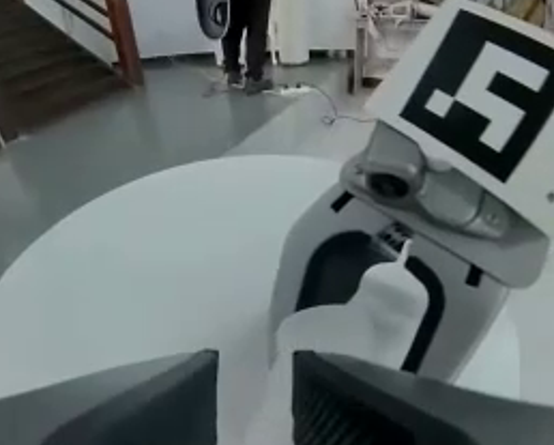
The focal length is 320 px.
(1) does the spot at pixel [434, 256] sit further than 8 cm away from the lens
True or false?
Solution: True
(2) The spot at pixel [509, 48] or the spot at pixel [278, 80]: which one is nearer the camera?
Solution: The spot at pixel [509, 48]
(3) How far back from the lens is the spot at pixel [256, 56]?
Solution: 204.6 cm
(4) What's farther from the viewpoint: the spot at pixel [226, 151] or the spot at pixel [69, 297]?
Solution: The spot at pixel [226, 151]
(5) What's the depth to the spot at pixel [80, 347]?
Solution: 24.8 cm
